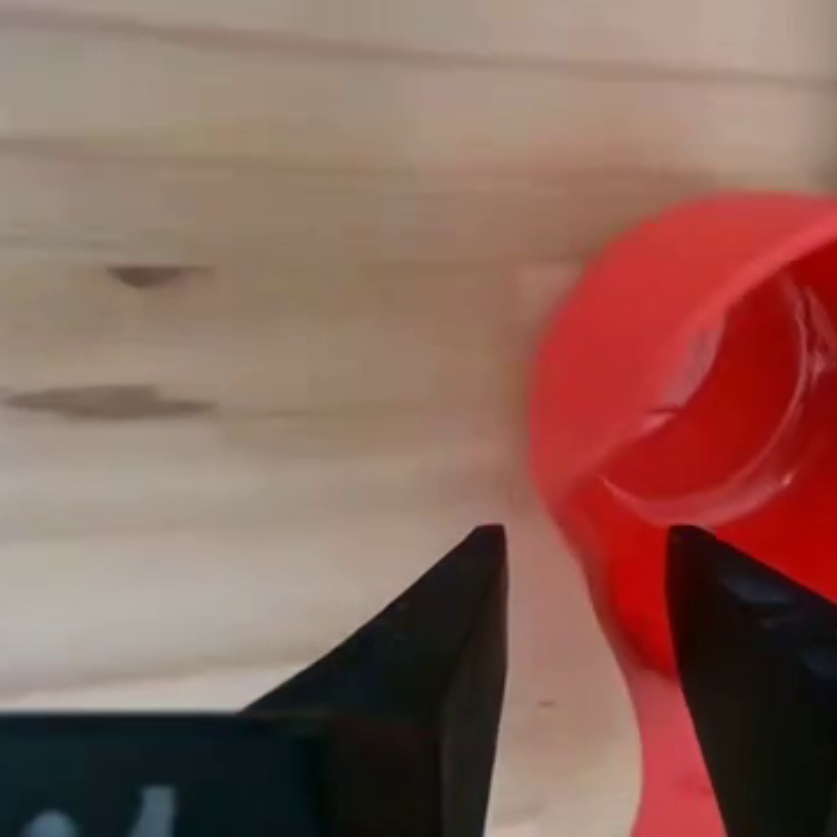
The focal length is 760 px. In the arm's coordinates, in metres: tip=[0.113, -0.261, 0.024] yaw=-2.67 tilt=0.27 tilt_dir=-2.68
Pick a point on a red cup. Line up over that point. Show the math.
Red cup: at (805, 391)
Going straight down, the gripper lands at: (548, 481)
Offset right in the picture ≈ 0.051 m
Offset up in the picture ≈ 0.011 m
Picture right, in the arm's axes = (cos(yaw), sin(yaw)) = (cos(-2.67), sin(-2.67)) = (-0.891, -0.454)
Picture up, in the arm's axes = (-sin(yaw), cos(yaw)) = (0.454, -0.891)
Move = offset right * picture right + offset up * picture up = 0.051 * (-0.891, -0.454) + 0.011 * (0.454, -0.891) = (-0.040, -0.033) m
Target = tip + move = (0.113, -0.261) + (-0.040, -0.033) = (0.073, -0.294) m
Distance to move = sqrt((-0.040)^2 + (-0.033)^2) = 0.052 m
Lined up before the move (within 0.02 m)? 0.052 >= 0.02, so no
